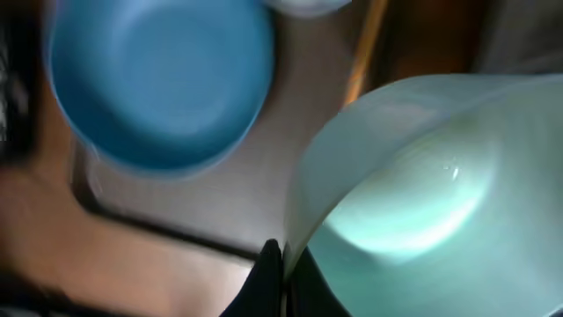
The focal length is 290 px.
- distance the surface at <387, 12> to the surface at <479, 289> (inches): 9.2
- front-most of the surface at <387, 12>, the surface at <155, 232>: surface at <387, 12>
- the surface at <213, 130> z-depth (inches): 11.5
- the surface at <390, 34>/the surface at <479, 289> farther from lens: surface at <390, 34>
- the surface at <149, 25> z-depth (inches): 11.1
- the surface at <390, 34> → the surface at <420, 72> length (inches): 1.8
